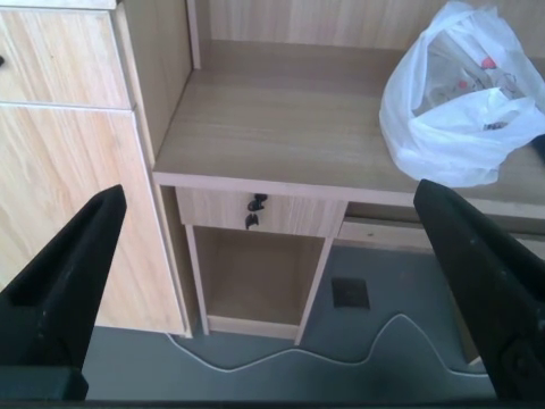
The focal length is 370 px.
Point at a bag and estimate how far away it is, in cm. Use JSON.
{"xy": [467, 108], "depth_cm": 46.8}
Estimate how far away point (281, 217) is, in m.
0.622
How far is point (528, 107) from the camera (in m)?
0.464
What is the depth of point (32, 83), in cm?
46.4
